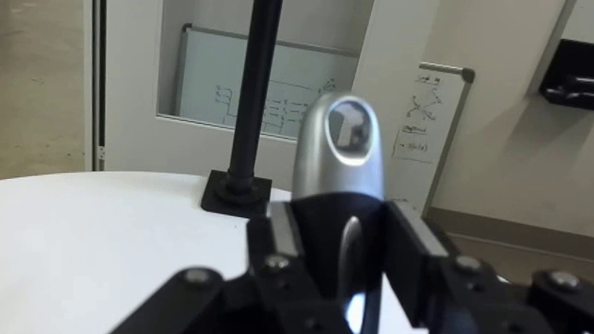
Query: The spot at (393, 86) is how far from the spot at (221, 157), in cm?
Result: 61.9 cm
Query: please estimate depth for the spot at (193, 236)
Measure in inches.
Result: 22.4 in
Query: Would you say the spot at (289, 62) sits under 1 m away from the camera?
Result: No
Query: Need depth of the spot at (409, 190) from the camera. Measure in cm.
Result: 197.2 cm
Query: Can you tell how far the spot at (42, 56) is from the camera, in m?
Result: 3.044 m
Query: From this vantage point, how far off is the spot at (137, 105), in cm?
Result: 179.8 cm
